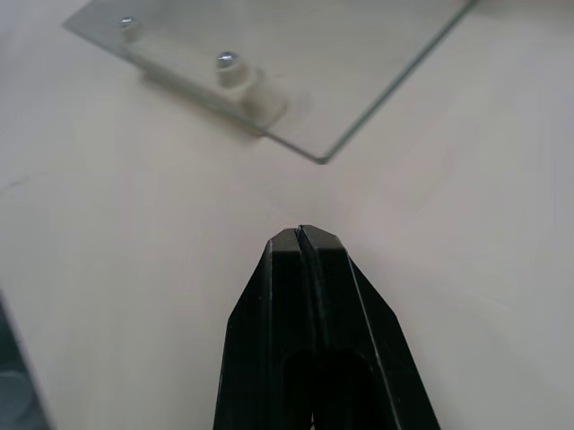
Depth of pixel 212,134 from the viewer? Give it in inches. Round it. 6 in
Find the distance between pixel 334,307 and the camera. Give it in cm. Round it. 6 cm
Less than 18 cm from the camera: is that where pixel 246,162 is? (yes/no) yes
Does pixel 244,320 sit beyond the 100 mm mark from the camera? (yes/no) no
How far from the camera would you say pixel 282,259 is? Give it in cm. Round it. 7 cm
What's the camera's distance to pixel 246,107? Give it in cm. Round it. 14 cm
